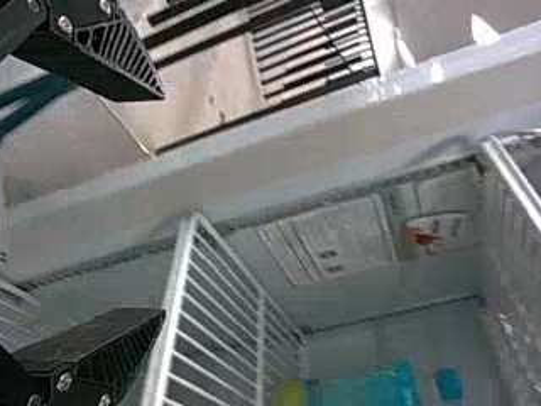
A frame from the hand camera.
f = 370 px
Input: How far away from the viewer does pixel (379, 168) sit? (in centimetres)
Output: 35 cm
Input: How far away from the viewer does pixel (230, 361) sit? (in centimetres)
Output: 40 cm
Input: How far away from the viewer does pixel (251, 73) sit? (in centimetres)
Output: 345 cm
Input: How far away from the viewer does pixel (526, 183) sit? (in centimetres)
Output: 25 cm
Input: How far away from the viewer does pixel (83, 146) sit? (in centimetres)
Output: 118 cm
